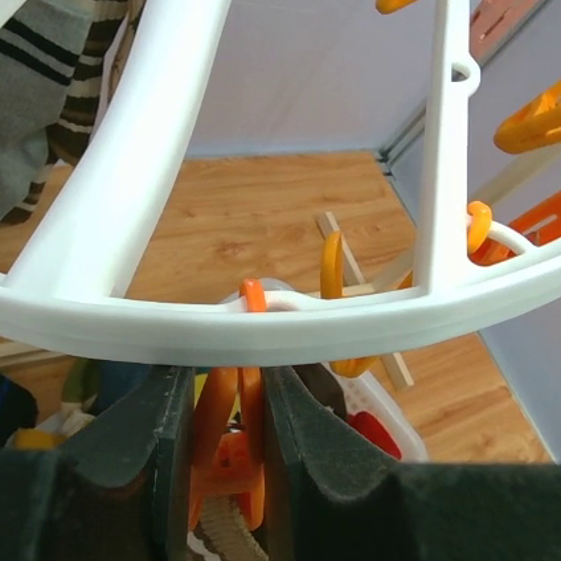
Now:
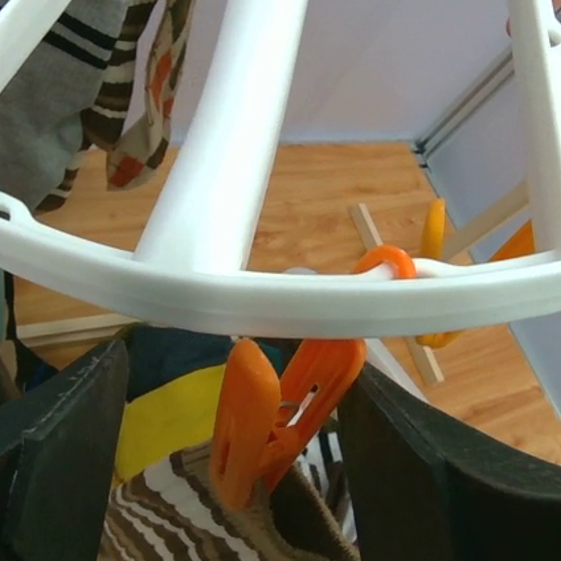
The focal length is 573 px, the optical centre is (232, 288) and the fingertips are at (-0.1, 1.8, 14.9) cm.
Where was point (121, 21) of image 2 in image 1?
[83, 38]
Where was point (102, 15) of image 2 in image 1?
[65, 31]
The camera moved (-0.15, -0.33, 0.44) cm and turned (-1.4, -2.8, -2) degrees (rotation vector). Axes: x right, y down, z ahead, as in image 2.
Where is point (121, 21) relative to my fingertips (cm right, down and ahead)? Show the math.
In image 1: (83, 38)
Lens distortion: small
Without the rotation = (83, 38) rotated by (1.4, 2.8, 2) degrees = (120, 19)
Parallax in y = 19 - 21 = -2 px, too small to triangulate
Depth by eye ≈ 34.0 cm
Right of the camera ≈ -6.7 cm
Down from the camera ≈ -16.0 cm
From the fingertips = (right, down, depth) - fingertips = (-6.7, -16.0, 34.0) - (-0.1, 1.8, 14.9) = (-6.6, -17.8, 19.1) cm
Would closing now pinch that exact spot? no
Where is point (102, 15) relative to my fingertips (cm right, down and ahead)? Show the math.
In image 1: (65, 31)
Lens distortion: small
Without the rotation = (65, 31) rotated by (1.4, 2.8, 2) degrees = (103, 12)
Parallax in y = 12 - 15 = -3 px, too small to triangulate
Depth by eye ≈ 33.5 cm
Right of the camera ≈ -7.7 cm
Down from the camera ≈ -16.1 cm
From the fingertips = (right, down, depth) - fingertips = (-7.7, -16.1, 33.5) - (-0.1, 1.8, 14.9) = (-7.6, -17.9, 18.6) cm
Would closing now pinch that exact spot? no
